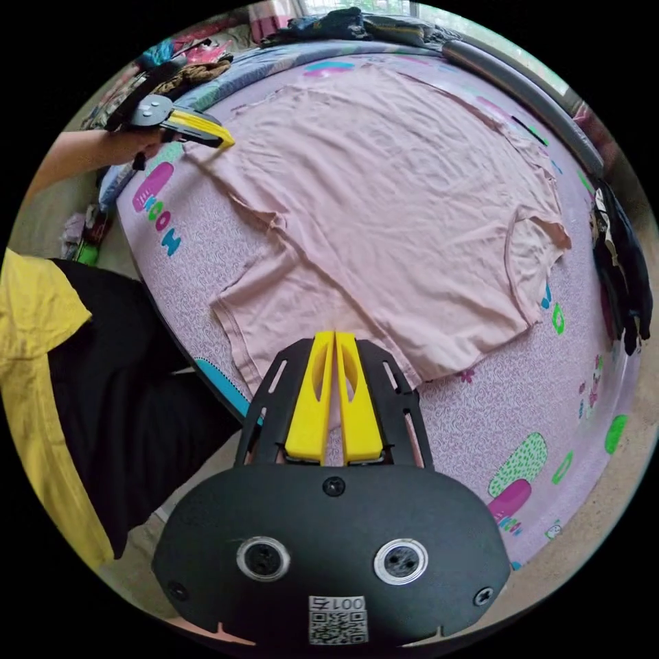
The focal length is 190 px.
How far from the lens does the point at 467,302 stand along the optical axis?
0.22 m

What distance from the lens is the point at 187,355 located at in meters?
0.27

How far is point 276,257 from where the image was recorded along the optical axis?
238 mm

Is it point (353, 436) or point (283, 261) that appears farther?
point (283, 261)

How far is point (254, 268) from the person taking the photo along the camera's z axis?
240mm

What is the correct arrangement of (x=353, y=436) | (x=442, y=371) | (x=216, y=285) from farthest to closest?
(x=216, y=285), (x=442, y=371), (x=353, y=436)

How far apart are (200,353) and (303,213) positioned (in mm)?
263

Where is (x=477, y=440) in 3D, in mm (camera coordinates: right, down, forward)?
(224, 160, 215)

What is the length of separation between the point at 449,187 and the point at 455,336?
0.25 meters

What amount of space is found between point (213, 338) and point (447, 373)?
31.6 cm

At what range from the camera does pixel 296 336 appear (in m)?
0.24

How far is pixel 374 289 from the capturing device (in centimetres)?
23.5

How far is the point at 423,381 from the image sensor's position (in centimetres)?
22.0

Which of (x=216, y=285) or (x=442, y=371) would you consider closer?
(x=442, y=371)

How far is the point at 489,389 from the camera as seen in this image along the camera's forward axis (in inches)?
8.52

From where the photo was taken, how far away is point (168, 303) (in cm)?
26.8

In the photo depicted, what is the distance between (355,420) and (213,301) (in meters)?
0.27

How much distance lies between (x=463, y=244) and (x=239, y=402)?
0.40m

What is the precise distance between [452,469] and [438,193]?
0.43 metres

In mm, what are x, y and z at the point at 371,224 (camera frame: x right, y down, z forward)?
(59, -156, 245)

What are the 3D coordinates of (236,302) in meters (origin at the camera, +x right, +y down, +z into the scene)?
(-0.127, -0.044, 0.241)

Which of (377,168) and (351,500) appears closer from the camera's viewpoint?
(351,500)

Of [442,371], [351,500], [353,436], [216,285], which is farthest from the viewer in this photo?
[216,285]
